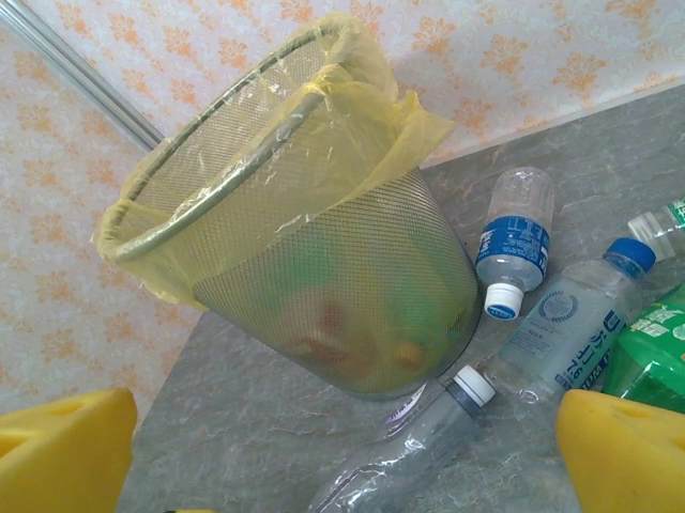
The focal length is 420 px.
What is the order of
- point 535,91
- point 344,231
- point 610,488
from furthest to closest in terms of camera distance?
point 535,91 > point 344,231 > point 610,488

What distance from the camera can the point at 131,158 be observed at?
2.649 ft

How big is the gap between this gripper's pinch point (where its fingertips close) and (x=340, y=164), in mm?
179

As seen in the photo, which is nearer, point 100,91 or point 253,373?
point 253,373

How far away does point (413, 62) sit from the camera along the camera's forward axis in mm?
577

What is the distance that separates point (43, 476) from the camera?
6.7 centimetres

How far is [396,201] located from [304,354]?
160mm

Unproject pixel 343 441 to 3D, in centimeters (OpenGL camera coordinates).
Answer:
(-0.4, -19.2, -42.3)

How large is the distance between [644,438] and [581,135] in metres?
0.522

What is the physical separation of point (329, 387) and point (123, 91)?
0.674 meters

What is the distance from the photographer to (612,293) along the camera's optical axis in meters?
0.305

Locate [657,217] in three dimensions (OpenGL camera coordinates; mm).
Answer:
(249, 29, -332)

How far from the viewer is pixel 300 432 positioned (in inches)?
18.28

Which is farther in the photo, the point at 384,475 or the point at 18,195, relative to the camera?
the point at 18,195

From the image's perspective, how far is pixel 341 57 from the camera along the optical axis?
257 millimetres

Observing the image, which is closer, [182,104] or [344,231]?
[344,231]

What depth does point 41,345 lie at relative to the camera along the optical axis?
0.643 m

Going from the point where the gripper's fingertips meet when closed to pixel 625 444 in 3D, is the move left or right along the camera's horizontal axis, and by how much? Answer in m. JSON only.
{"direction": "right", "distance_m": 0.049}

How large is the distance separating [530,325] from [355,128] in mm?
202

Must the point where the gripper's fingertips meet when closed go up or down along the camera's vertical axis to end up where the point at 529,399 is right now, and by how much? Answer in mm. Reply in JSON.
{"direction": "down", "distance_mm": 68}

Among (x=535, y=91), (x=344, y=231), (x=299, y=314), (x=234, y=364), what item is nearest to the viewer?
(x=344, y=231)

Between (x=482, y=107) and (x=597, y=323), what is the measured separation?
0.397 m

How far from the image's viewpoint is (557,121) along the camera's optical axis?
55.2 centimetres

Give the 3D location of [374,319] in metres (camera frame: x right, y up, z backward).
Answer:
(0.022, -0.053, -0.338)

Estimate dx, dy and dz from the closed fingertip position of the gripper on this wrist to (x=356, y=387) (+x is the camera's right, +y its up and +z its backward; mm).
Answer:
(10, -98, -320)

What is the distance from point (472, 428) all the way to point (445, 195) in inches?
13.07

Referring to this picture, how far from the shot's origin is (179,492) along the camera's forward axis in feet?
1.696
